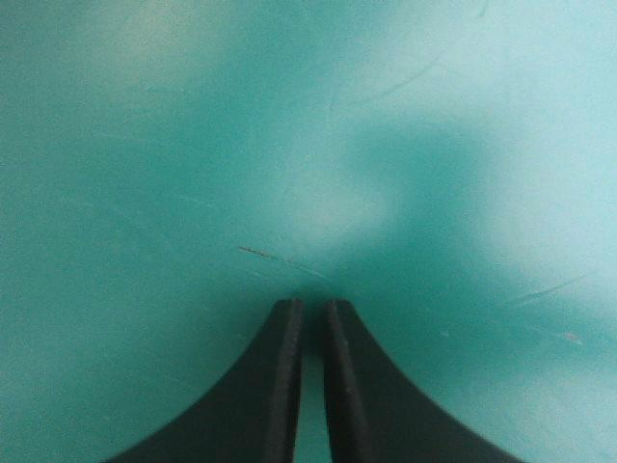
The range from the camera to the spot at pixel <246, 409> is 0.072 m.
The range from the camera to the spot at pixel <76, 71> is 0.119 m.
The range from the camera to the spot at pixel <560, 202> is 0.103 m.
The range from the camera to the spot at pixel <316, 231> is 0.114 m.
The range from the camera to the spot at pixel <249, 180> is 0.115 m.
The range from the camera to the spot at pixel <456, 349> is 0.112 m.
